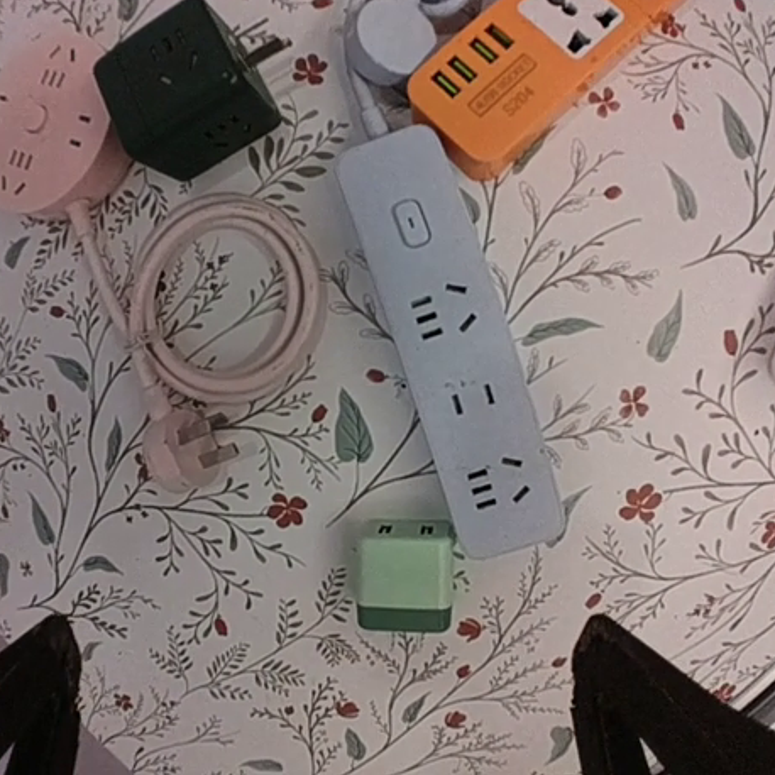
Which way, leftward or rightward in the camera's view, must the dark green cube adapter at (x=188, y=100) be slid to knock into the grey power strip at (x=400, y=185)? rightward
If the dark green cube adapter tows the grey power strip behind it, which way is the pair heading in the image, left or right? left
